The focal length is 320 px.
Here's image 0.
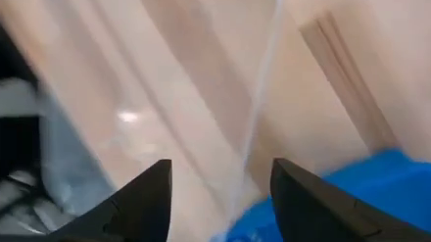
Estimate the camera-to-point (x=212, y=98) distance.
10.0 inches
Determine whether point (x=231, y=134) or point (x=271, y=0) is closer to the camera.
point (x=271, y=0)
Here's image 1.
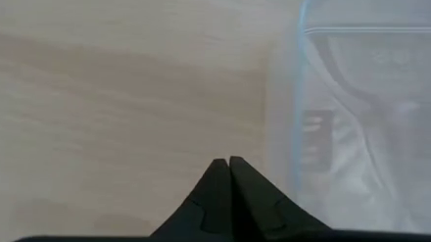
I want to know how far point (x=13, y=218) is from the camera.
6.7 inches
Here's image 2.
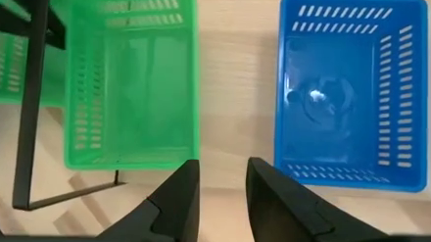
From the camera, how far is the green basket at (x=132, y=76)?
12.6 inches
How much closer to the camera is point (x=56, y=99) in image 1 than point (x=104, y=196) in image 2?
7.5 inches
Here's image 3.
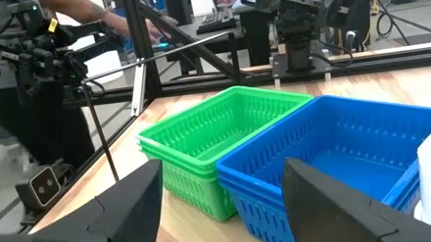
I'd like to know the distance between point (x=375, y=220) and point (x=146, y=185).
2.1 inches
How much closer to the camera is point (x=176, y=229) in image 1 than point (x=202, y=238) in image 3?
8.8 inches
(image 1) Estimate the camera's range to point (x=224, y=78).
6.3 inches
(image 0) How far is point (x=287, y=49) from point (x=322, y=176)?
3.9 inches
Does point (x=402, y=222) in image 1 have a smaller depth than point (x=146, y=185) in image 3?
nope
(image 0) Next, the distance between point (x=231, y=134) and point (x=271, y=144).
1.3 inches
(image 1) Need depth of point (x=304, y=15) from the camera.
6.2 inches
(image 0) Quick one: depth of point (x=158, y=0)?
9.4 inches
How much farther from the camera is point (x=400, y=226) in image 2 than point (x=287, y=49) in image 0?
4.7 inches
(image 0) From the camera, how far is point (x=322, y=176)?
9.7 inches
